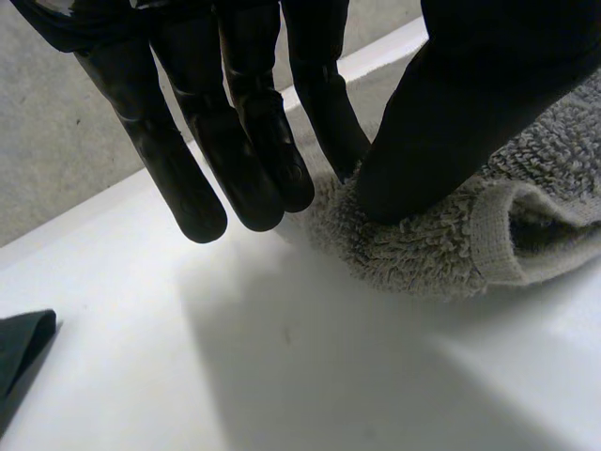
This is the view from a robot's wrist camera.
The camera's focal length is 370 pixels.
what is distance of the spot at (7, 213) to the camera
(Unit: inches)
20.4

Q: distance between the spot at (515, 429) and the spot at (23, 274) (inches)?
16.0

How long would a straight line from the spot at (7, 213) to the spot at (417, 431) be (inches)?
24.5

Which of these is closer to the viewer: the spot at (23, 274) or the spot at (417, 431)?
spot at (417, 431)

does the camera sit more than 2.1 inches from the spot at (371, 438)
Yep.

